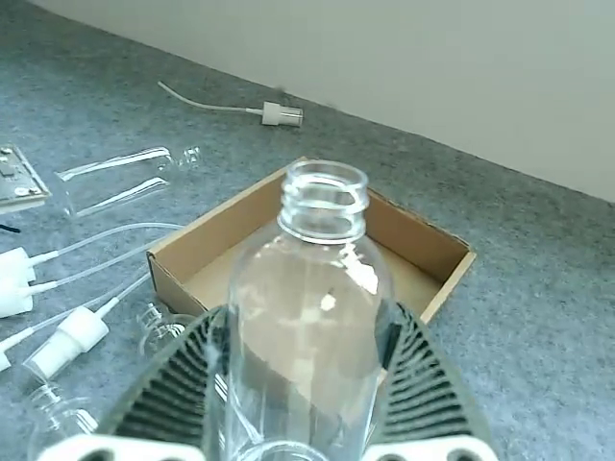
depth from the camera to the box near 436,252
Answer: 31.3 centimetres
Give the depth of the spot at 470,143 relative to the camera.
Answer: 45.8 centimetres
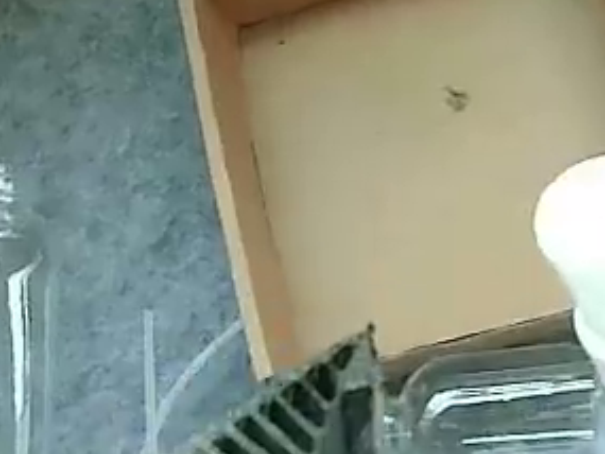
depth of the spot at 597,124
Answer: 32.9 centimetres
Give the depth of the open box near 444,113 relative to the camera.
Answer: 34.4 centimetres
